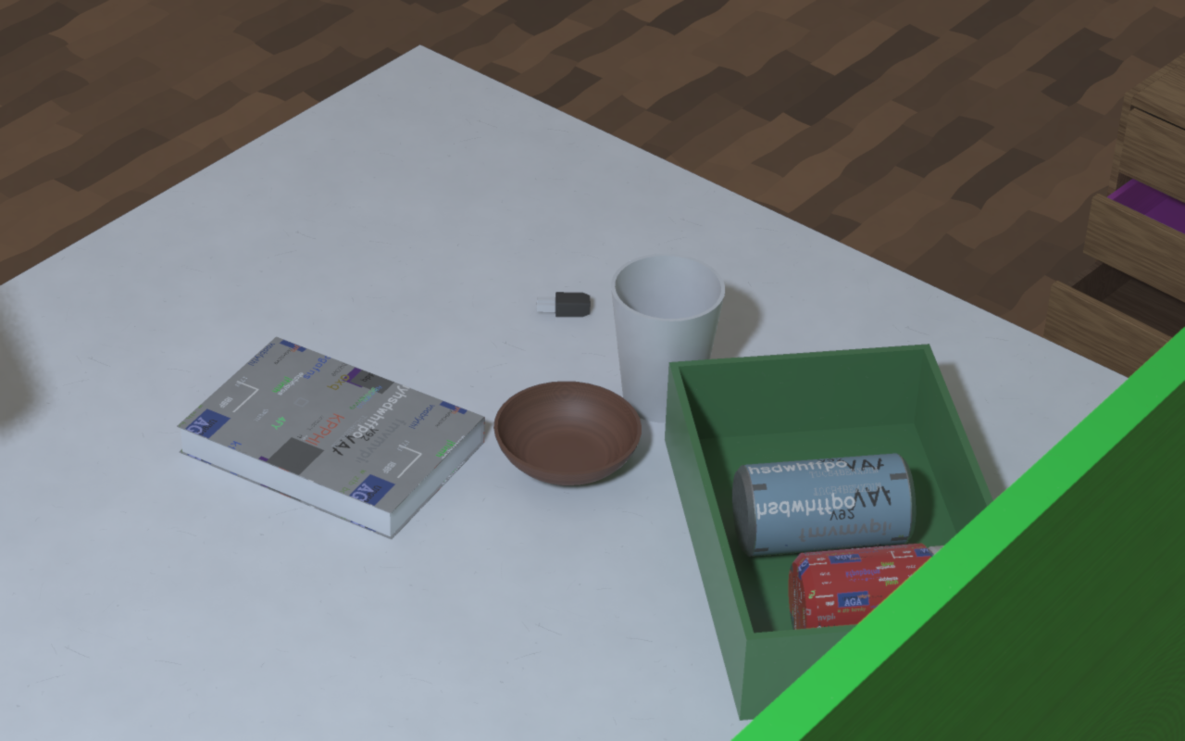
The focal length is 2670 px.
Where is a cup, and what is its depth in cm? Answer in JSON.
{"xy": [662, 323], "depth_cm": 197.9}
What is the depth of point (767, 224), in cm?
226.7
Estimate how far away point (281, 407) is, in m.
2.014
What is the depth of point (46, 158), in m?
3.903
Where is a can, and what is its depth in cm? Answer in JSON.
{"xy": [823, 505], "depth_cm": 189.4}
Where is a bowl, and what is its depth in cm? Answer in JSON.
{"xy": [567, 432], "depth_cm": 203.5}
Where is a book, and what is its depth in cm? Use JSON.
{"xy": [332, 436], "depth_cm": 198.9}
